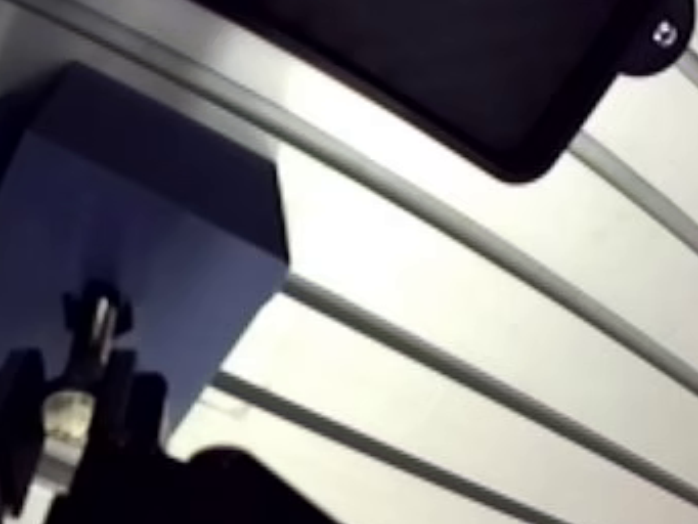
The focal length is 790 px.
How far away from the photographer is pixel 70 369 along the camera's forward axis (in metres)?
0.17

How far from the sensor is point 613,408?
1.085 feet

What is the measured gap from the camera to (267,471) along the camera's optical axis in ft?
0.41

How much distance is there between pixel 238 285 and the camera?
0.650ft

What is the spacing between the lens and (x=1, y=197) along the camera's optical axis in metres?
0.18

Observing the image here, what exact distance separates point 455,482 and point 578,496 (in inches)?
2.55

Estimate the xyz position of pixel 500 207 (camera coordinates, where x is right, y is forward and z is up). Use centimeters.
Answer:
(5.4, 27.7, 1.9)

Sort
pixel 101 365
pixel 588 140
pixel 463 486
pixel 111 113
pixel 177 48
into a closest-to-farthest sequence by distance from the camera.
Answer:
pixel 101 365
pixel 111 113
pixel 177 48
pixel 588 140
pixel 463 486

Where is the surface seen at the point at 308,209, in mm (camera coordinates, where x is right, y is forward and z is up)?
(-14, 267, 18)

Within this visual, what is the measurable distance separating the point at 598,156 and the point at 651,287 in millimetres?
62

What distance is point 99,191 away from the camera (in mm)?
181

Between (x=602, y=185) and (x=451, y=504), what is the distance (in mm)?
161

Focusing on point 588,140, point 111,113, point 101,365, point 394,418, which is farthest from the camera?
point 394,418

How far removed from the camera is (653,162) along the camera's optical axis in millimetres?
276

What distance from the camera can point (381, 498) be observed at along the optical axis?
1.111ft

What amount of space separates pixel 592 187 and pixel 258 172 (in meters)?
0.12

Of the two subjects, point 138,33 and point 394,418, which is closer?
point 138,33

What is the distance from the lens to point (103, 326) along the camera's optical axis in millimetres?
186

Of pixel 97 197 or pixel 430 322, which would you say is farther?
pixel 430 322

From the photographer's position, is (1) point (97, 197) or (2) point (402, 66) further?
(2) point (402, 66)

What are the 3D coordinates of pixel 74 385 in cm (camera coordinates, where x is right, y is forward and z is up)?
(-6.0, 16.4, -2.7)

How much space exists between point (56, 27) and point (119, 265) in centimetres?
8.9

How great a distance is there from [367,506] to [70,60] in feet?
0.74
